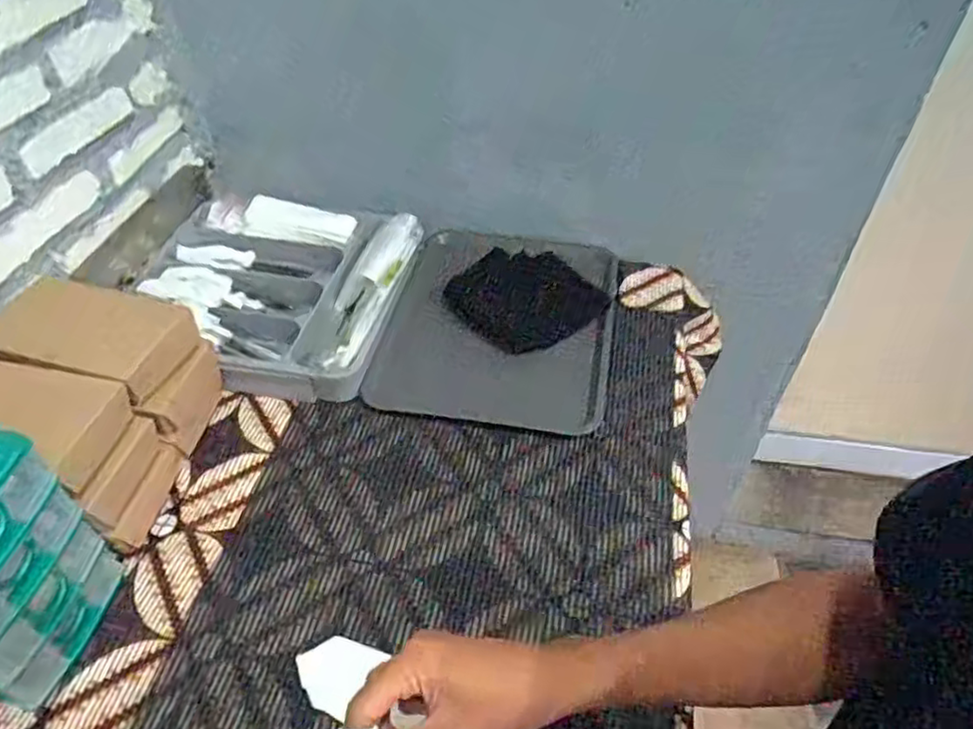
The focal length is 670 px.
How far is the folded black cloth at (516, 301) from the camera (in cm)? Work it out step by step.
Edge pixels: (442, 292), (610, 305)
Real span ≈ 23.1 cm
Span in pixels = √((610 − 442)² + (305 − 292)²) = 169 px
Distance from the camera = focal length × real span ÷ span in pixels = 670 × 23.1 ÷ 169 = 91.6 cm
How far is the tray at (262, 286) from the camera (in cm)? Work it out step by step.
Edge pixels: (135, 286), (403, 286)
Real span ≈ 36.1 cm
Span in pixels = 403 − 135 = 268 px
Distance from the camera = focal length × real span ÷ span in pixels = 670 × 36.1 ÷ 268 = 90.2 cm
